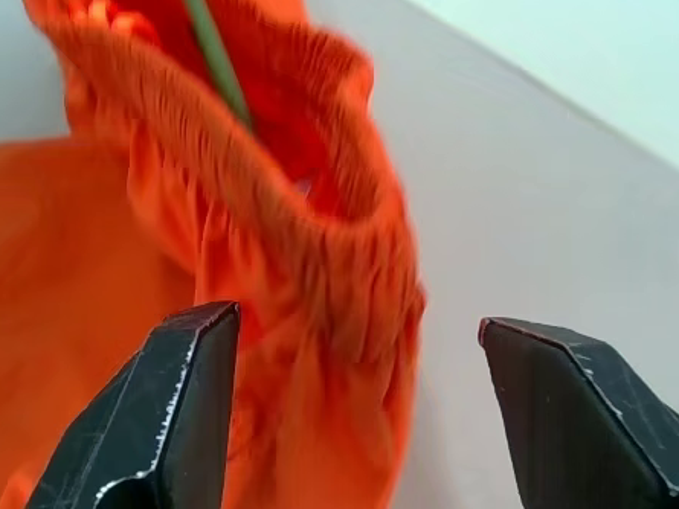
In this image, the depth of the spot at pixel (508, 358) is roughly 4 inches.
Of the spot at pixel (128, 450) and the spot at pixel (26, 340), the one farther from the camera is the spot at pixel (26, 340).
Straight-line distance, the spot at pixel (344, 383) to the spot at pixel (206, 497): 2 inches.
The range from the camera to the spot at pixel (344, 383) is 4 inches.
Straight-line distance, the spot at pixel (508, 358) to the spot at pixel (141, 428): 2 inches.
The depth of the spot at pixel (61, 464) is 2 inches.
